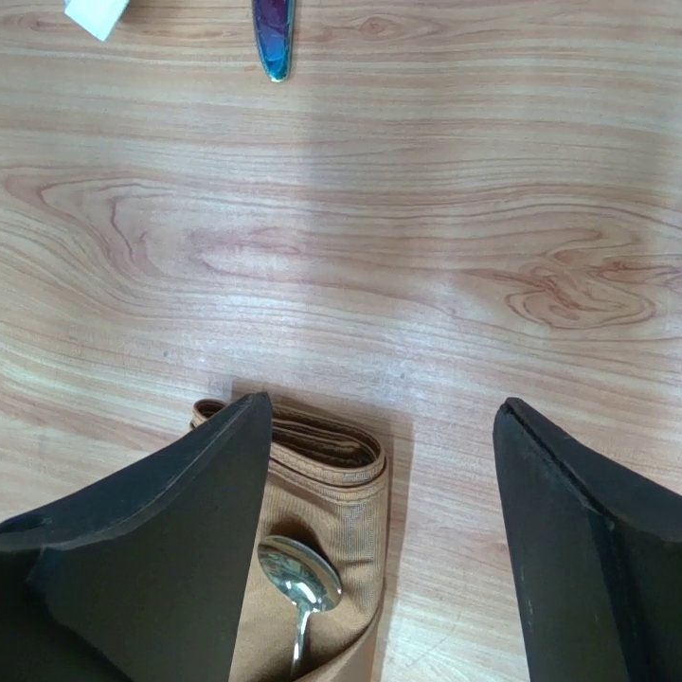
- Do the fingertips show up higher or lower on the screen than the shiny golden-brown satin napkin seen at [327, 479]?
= higher
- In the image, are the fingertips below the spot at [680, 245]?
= yes
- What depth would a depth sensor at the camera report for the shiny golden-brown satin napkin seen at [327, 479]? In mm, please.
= 225
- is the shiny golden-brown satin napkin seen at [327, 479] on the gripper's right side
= no
